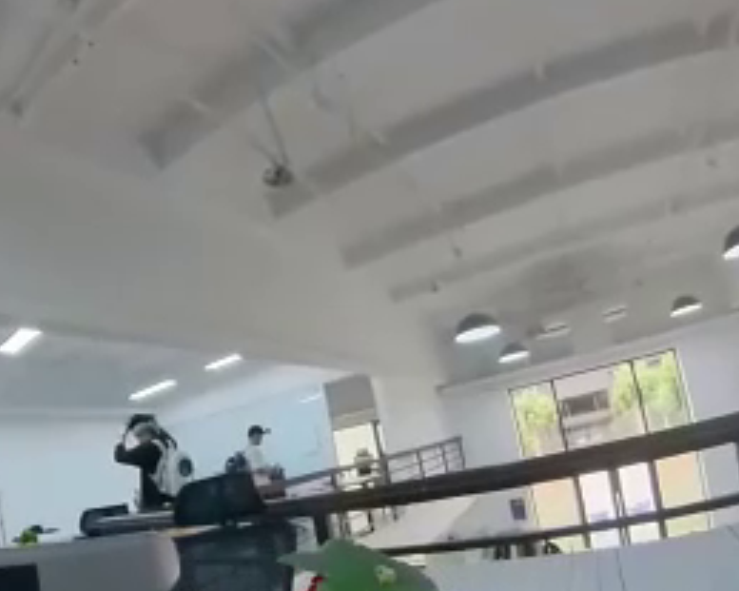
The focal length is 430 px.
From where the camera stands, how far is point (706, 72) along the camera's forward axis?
3252 millimetres

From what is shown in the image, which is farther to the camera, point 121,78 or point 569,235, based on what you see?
point 569,235

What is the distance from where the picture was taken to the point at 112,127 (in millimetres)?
2837

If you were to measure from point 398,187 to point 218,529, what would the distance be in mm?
3816

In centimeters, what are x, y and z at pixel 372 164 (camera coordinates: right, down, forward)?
(2.5, -120.9, 397.4)

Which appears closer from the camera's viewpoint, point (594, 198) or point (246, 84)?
point (246, 84)

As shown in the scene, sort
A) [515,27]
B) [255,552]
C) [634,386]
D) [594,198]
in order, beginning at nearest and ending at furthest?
[255,552] → [515,27] → [594,198] → [634,386]

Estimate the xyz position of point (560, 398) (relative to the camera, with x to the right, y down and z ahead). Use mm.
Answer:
(2932, 1498, 6107)

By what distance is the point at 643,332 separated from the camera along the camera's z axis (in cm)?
580.9

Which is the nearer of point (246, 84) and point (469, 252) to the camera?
point (246, 84)

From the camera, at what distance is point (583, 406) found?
5.96 m

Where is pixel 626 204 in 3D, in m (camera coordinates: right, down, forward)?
(3.292, -1.279, 5.169)

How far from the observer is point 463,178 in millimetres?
4603

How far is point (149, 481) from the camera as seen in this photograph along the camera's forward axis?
3.31m

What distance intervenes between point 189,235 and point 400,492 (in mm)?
2992

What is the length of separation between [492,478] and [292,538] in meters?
0.72

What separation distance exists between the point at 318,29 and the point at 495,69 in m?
1.47

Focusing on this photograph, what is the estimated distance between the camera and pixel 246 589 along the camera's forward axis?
1188 mm

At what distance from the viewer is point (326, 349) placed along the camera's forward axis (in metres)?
4.81

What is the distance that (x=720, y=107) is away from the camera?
145.10 inches

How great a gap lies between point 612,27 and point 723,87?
1606 mm

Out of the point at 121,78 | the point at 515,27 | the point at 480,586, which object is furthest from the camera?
the point at 515,27

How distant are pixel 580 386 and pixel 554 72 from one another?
4526mm
